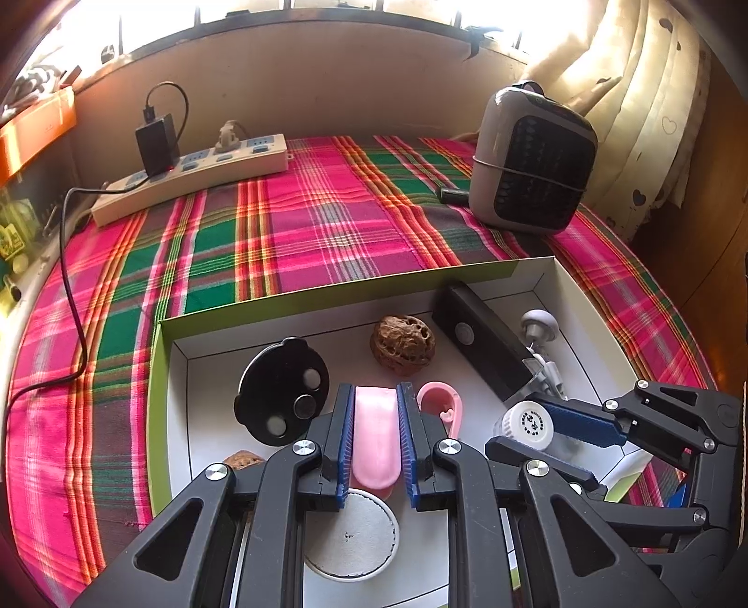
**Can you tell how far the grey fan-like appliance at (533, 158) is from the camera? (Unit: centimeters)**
18.2 cm

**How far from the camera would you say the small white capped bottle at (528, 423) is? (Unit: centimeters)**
11.5 cm

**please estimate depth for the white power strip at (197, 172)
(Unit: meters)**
0.237 m

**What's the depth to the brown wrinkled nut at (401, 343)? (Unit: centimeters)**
12.9 cm

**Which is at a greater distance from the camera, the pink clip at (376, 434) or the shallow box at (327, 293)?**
the shallow box

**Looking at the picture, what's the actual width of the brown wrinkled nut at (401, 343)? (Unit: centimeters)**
3.1 cm

